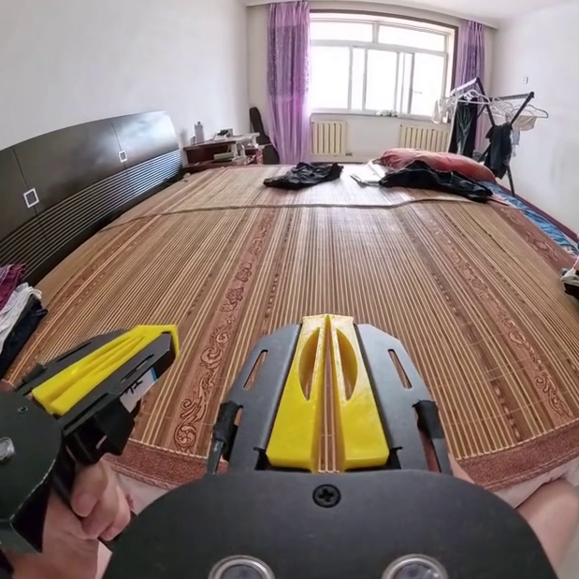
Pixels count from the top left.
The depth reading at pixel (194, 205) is 1.53m.
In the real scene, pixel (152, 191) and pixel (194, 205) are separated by 0.97m, point to point.
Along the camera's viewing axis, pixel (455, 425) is 0.41m out.
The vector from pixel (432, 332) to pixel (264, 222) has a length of 0.90m.
